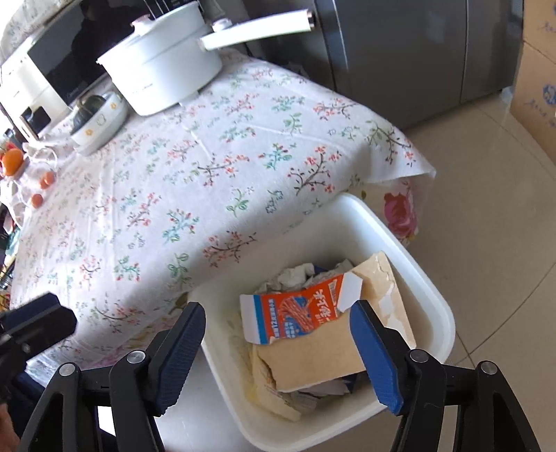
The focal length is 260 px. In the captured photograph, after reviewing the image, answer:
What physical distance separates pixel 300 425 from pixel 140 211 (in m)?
0.33

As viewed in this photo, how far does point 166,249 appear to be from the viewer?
25.2cm

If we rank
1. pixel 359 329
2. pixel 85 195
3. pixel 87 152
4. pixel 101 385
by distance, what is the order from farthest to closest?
1. pixel 87 152
2. pixel 85 195
3. pixel 359 329
4. pixel 101 385

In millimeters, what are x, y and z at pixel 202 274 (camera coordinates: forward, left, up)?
(263, 81, -43)

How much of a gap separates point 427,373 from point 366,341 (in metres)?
0.03

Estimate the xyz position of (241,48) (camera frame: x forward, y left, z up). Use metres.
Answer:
(0.826, 0.149, 0.734)

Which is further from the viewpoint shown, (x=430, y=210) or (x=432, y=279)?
(x=430, y=210)

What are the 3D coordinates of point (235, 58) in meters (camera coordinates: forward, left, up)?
(0.490, 0.100, 0.403)

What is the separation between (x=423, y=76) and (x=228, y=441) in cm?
93.6

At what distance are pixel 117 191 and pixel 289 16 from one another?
0.39m

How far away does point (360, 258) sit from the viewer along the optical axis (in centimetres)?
34.8

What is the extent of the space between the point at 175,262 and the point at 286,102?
256 mm

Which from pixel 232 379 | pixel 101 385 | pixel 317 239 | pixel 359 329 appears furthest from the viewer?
pixel 317 239

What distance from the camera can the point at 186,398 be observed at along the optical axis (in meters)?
0.47

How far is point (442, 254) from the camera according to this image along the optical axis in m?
0.47

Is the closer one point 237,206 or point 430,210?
point 237,206

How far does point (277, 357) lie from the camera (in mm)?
292

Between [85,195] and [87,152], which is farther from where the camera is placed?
[87,152]

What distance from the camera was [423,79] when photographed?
0.48 meters

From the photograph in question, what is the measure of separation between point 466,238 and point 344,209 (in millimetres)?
381

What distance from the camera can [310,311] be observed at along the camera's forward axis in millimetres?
328

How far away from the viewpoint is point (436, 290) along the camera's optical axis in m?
0.21

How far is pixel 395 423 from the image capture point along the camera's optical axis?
0.35 meters
